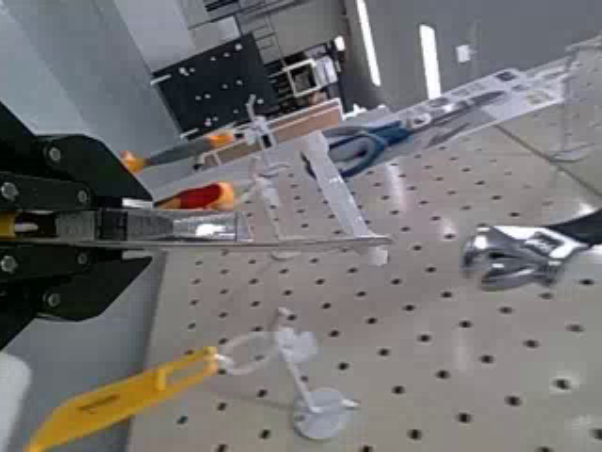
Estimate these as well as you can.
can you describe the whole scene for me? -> the camera looks sideways along a pale pegboard full of small holes, with tools held on white plastic hooks. a black gripper comes in from the left, and there's a yellow-handled tool near the bottom and a shiny metal tool on the right. behind it is a room with a dark board, shelves and bright strip lights.
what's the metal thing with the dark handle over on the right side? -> an adjustable wrench
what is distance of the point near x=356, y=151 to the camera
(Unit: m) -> 0.331
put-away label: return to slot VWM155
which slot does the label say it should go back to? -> it should go back to slot VWM155.
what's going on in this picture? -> a robot gripper is reaching over a white pegboard with hand tools hanging on it.
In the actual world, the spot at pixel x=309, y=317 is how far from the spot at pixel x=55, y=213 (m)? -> 0.230
